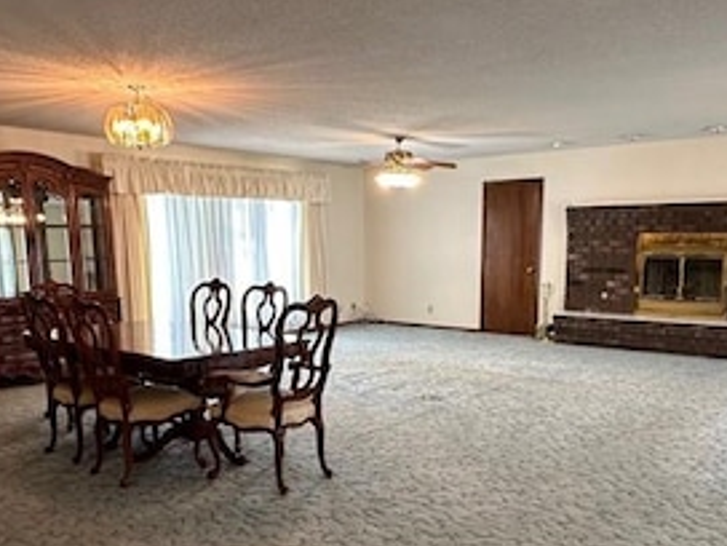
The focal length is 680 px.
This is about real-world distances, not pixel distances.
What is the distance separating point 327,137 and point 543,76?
2885 mm

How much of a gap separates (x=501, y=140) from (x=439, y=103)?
235cm

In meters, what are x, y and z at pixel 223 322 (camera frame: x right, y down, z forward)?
(-1.03, 0.40, 4.92)

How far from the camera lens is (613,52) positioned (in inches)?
156

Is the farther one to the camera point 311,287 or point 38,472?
point 311,287

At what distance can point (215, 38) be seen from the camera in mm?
3537

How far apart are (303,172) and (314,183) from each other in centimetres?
19

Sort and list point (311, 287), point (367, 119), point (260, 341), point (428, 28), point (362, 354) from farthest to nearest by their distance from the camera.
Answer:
1. point (311, 287)
2. point (362, 354)
3. point (367, 119)
4. point (260, 341)
5. point (428, 28)

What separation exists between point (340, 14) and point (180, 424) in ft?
8.40

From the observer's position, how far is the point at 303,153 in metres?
8.38

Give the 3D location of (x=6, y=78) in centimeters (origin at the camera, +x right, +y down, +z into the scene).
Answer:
(-217, -113, 428)

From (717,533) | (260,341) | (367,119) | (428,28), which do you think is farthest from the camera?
(367,119)

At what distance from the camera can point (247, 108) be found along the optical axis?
535 cm

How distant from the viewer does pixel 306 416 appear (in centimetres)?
365

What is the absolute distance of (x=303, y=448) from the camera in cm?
419

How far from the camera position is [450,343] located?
8228 mm

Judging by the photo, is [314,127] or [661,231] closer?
[314,127]

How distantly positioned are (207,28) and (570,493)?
2.91m

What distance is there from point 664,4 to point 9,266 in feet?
17.0

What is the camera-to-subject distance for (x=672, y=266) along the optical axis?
7.64 m

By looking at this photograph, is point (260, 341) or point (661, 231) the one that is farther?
point (661, 231)

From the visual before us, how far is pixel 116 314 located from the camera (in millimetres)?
5932

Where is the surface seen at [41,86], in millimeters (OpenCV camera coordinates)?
(-2060, -1138, 4499)
